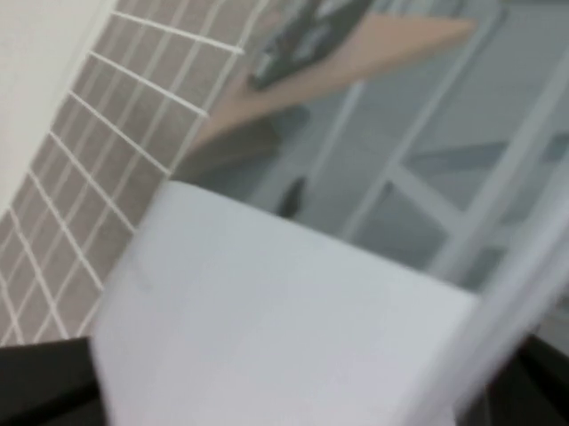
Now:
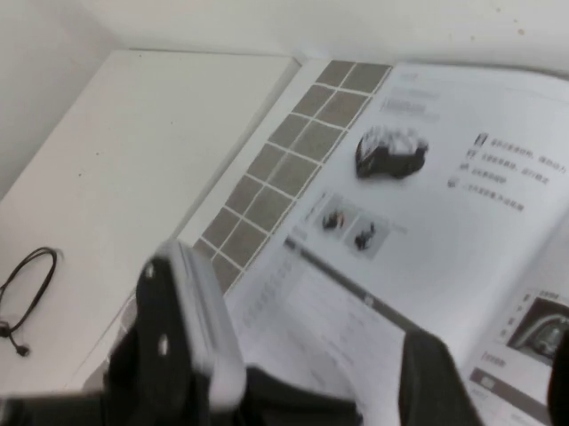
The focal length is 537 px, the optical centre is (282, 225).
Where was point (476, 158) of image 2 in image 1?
out of view
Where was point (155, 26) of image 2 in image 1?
out of view
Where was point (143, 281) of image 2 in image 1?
moved
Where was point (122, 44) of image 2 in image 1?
out of view
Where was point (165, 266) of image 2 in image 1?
moved
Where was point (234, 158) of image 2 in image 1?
out of view
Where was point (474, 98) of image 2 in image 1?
out of view
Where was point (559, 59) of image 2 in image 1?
out of view
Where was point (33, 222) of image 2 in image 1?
out of view
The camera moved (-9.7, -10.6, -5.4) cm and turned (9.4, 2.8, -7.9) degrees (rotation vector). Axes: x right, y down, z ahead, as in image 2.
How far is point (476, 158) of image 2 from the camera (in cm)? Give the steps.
In image 1: out of view, so can't triangulate
Depth: about 36.9 cm
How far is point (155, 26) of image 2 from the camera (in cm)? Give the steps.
In image 1: out of view, so can't triangulate
Depth: about 81.5 cm
